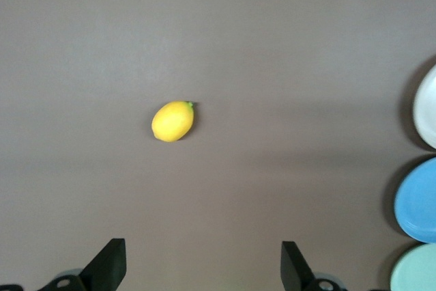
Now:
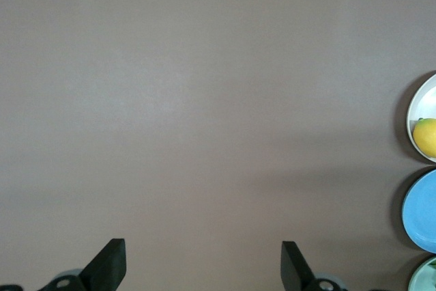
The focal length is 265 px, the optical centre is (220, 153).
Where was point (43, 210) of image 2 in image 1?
[20, 182]
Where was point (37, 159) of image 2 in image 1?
[11, 128]
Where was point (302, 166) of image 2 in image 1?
[296, 147]
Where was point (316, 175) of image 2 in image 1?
[310, 158]
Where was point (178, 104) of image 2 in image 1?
[164, 73]
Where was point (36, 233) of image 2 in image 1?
[14, 206]
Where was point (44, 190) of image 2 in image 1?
[19, 162]
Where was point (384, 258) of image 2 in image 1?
[372, 244]
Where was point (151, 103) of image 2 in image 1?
[134, 71]
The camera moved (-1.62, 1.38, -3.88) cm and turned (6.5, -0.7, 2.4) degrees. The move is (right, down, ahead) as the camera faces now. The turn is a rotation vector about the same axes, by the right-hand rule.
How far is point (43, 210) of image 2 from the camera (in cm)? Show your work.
In image 1: (20, 182)
Lens distortion: small
Corrected for the turn = (20, 182) rotated by (-6.5, 0.7, -2.4) degrees = (23, 221)
Shift in x = 23 - 43 = -20 px
Pixels from centre = 23 - 220 = -197 px
Depth = (focal length · move right - pixels from centre · move ahead) / shift = (265 · (-1.62) - (-197) · (-3.88)) / (-20) = (-429.3 - 764.36) / (-20) = -1193.66 / (-20) = 59.7 cm
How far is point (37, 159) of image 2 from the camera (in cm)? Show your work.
In image 1: (11, 128)
Lens distortion: small
Corrected for the turn = (11, 128) rotated by (-6.5, 0.7, -2.4) degrees = (16, 167)
Shift in x = 16 - 37 = -21 px
Pixels from centre = 16 - 220 = -204 px
Depth = (focal length · move right - pixels from centre · move ahead) / shift = (265 · (-1.62) - (-204) · (-3.88)) / (-21) = (-429.3 - 791.52) / (-21) = -1220.82 / (-21) = 58.1 cm
